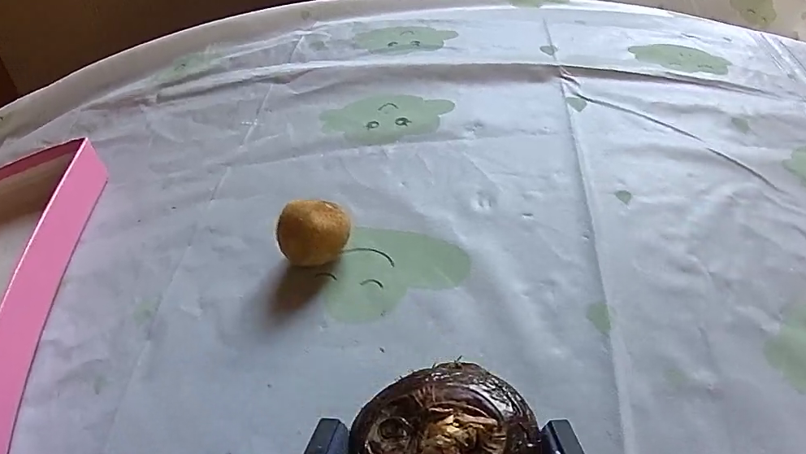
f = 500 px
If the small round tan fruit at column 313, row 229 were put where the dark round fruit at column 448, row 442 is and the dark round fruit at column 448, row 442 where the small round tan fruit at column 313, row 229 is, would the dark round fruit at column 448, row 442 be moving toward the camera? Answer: no
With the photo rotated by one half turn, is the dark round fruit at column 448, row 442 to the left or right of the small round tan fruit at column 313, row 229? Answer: left
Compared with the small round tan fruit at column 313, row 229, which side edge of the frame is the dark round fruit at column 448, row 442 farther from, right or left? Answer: left
